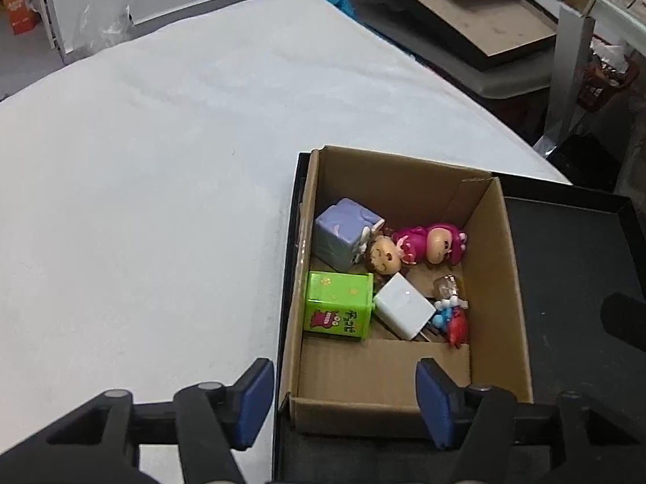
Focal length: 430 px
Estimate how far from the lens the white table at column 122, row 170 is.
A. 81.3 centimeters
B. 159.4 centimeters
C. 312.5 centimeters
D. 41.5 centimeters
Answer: D. 41.5 centimeters
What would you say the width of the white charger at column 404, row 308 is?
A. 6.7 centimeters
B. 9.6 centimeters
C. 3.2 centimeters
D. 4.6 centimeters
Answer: D. 4.6 centimeters
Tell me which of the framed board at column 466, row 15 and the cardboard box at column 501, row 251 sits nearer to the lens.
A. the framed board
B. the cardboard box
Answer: B. the cardboard box
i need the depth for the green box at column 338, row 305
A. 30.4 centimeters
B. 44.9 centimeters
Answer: A. 30.4 centimeters
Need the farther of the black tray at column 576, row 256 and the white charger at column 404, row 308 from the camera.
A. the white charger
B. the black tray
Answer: B. the black tray
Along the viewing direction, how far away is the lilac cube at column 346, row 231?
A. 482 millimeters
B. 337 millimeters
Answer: B. 337 millimeters
